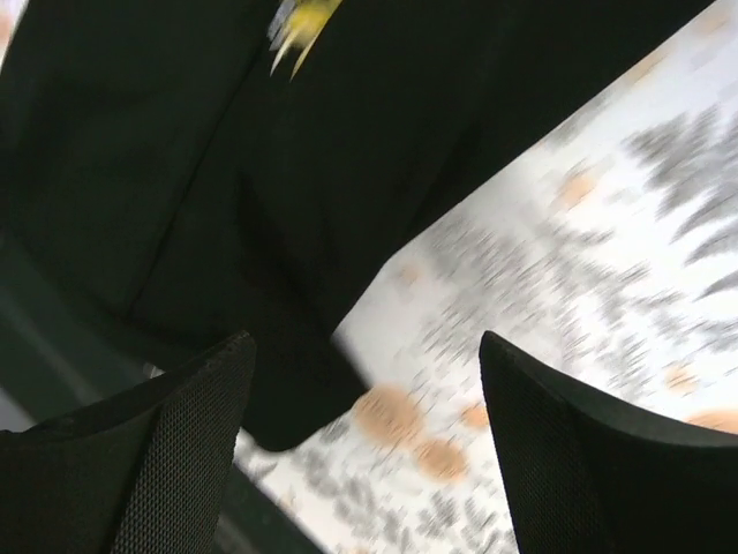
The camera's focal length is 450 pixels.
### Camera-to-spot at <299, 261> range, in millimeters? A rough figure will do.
246 mm

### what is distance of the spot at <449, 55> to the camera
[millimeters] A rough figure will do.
200 mm

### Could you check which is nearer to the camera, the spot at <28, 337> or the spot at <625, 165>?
the spot at <625, 165>

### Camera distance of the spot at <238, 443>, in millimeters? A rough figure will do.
305 mm

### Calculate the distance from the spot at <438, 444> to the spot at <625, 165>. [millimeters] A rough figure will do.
179 mm

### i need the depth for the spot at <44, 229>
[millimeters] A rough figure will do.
283 mm

